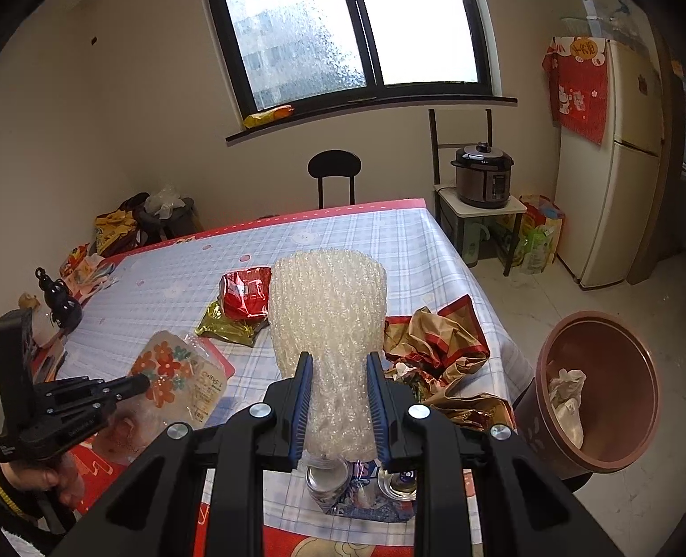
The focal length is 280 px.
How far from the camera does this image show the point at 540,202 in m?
1.35

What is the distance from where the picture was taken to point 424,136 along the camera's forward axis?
126.5cm

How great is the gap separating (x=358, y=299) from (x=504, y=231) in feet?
5.02

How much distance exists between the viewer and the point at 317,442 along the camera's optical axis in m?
0.10

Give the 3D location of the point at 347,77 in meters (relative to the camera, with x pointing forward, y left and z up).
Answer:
(1.174, -0.028, 1.064)

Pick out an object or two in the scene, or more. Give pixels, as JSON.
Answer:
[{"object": "brown bin", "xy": [607, 349]}]

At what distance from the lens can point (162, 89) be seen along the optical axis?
3.246ft

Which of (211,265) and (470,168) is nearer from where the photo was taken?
(211,265)

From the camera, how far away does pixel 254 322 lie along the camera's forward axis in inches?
15.23

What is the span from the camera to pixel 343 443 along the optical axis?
99 millimetres

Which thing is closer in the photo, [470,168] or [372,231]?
[372,231]

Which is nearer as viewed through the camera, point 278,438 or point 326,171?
point 278,438

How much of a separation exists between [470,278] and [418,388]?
0.20 m

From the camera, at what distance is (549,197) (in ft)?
4.57

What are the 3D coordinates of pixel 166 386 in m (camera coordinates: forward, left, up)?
(0.220, 0.177, -0.107)

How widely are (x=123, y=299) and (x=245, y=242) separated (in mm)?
398

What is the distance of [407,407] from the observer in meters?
0.08

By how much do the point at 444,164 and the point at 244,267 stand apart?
4.128ft
